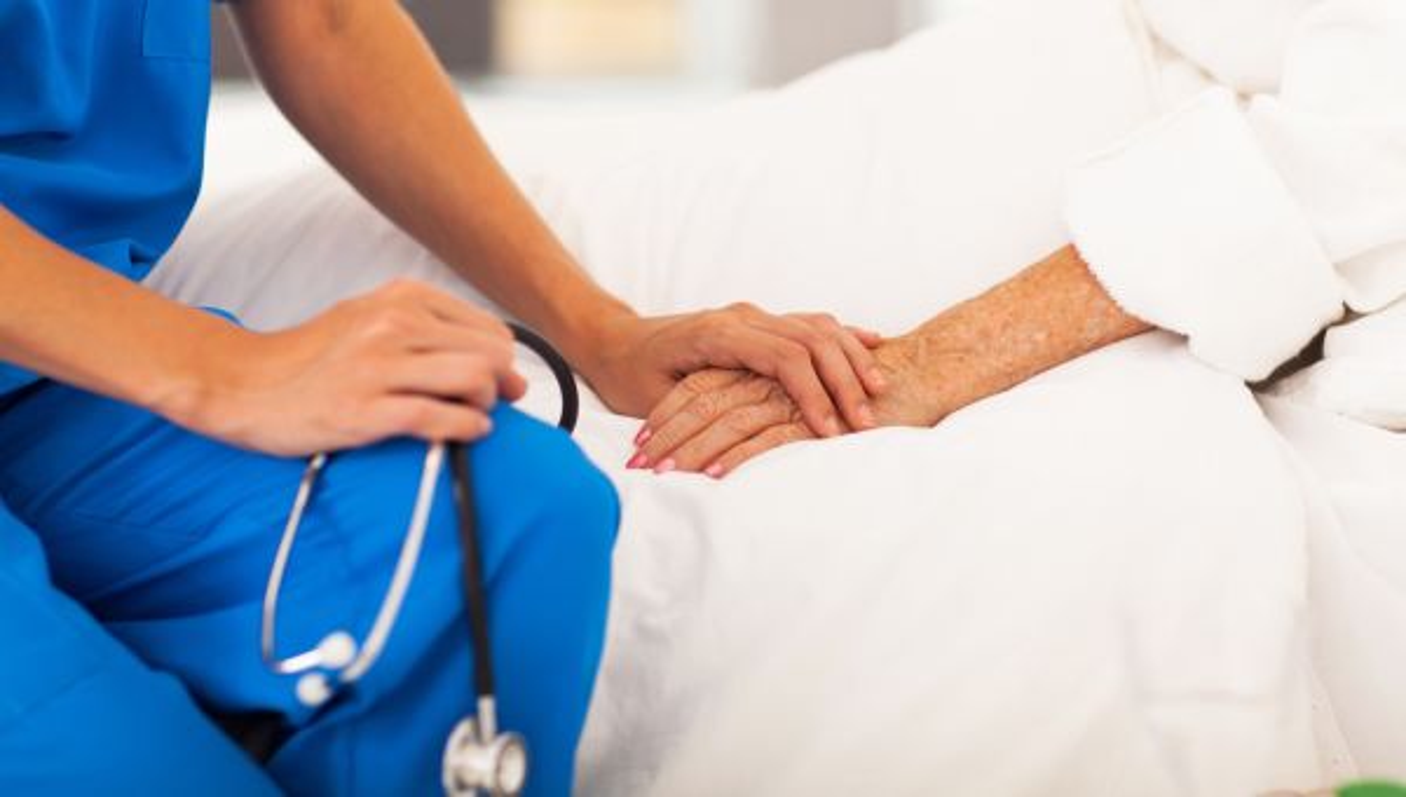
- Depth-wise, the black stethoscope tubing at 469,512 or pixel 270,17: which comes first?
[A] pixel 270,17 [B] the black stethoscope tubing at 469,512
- [B] the black stethoscope tubing at 469,512
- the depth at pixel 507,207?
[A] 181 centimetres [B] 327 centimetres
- [A] 181 centimetres
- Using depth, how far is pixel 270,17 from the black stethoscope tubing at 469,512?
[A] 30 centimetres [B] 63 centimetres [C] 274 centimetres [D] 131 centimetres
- [B] 63 centimetres
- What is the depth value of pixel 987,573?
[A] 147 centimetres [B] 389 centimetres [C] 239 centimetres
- [A] 147 centimetres
